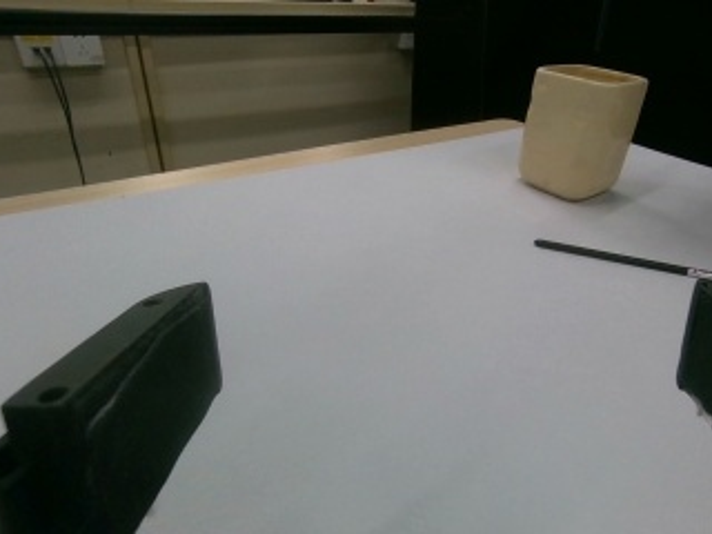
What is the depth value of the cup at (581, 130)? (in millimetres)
The camera is 409 millimetres from the cup at (581, 130).

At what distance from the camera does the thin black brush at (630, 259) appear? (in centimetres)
35.1 centimetres from the camera.

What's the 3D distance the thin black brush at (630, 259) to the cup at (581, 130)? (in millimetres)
They're about 129 millimetres apart.

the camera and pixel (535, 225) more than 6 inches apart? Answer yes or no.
Yes

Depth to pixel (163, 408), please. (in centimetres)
I'd estimate 7.6 centimetres.

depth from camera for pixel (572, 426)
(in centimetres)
Roughly 22.1 centimetres from the viewpoint.

